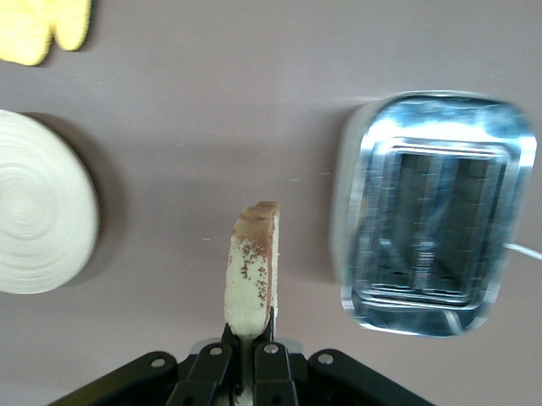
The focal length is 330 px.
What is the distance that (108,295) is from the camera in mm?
584

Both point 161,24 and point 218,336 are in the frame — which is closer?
point 161,24

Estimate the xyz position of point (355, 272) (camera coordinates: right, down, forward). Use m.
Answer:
(0.085, 0.071, 0.338)

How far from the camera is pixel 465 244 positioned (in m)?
0.35

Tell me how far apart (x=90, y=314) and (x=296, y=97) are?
52.9 centimetres

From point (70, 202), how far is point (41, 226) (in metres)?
0.08

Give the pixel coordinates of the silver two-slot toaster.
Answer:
(436, 225)

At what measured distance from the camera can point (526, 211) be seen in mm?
479

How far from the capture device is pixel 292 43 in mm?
456

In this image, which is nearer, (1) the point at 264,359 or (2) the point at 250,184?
(1) the point at 264,359

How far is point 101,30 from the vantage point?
477mm

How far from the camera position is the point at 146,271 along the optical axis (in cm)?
56.5

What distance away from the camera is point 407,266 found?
0.36m

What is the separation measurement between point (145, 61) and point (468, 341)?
0.68 metres

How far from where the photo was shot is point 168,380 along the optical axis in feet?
0.35

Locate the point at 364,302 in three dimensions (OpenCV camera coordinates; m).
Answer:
(0.096, 0.103, 0.342)

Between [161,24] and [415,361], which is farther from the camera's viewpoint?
[415,361]

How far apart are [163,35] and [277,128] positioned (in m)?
0.21

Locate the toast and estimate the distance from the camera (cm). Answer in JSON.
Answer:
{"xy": [251, 270], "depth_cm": 14.4}
